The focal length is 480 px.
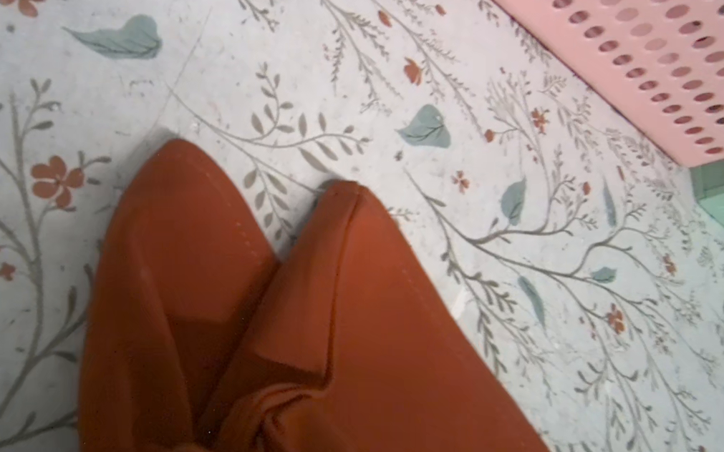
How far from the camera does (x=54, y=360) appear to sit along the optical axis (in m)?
0.10

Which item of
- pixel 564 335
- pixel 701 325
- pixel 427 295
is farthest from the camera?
pixel 701 325

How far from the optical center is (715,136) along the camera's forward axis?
38.1cm

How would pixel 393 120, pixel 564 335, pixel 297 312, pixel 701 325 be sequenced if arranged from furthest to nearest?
1. pixel 701 325
2. pixel 564 335
3. pixel 393 120
4. pixel 297 312

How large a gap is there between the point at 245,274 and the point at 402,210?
0.08 m

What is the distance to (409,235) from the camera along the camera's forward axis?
19.8 centimetres

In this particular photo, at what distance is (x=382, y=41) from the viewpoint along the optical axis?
218 mm

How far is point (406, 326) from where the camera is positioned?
0.17 meters

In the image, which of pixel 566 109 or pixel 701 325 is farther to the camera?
pixel 701 325

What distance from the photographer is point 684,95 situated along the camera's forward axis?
0.35 meters

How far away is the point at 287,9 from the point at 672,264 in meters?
0.30

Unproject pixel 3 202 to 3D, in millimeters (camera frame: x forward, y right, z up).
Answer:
(98, -85, 6)

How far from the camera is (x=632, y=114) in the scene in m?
0.37

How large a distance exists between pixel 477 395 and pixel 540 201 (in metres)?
0.12

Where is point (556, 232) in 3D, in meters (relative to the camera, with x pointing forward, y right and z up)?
(0.277, 0.093, -0.004)

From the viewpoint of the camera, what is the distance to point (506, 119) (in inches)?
10.73

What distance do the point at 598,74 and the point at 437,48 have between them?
0.14m

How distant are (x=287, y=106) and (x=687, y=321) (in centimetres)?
30.5

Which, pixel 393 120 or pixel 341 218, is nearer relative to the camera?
pixel 341 218

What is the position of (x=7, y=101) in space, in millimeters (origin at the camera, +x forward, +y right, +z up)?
(105, -88, 30)

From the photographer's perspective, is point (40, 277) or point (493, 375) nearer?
point (40, 277)

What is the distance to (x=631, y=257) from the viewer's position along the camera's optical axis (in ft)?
1.08

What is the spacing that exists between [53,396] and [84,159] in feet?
0.19
